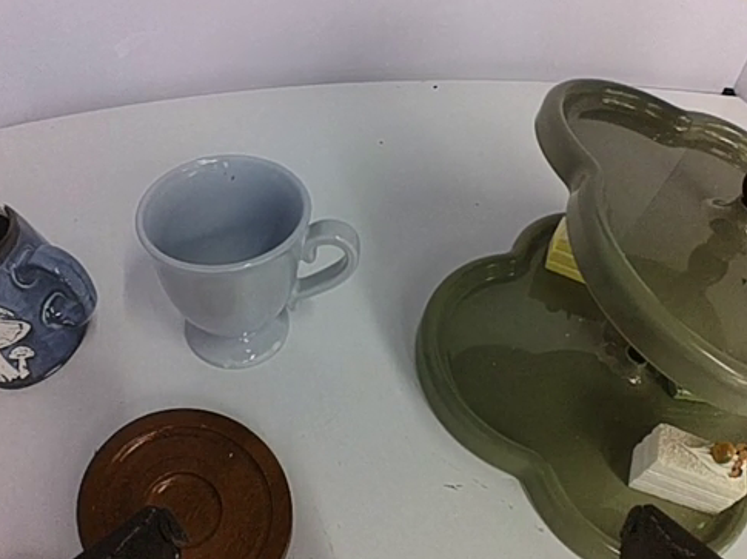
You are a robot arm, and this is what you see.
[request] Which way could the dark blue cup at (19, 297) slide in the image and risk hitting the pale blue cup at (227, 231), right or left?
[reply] right
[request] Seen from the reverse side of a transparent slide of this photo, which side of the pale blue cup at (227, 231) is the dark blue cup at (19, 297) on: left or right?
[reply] right
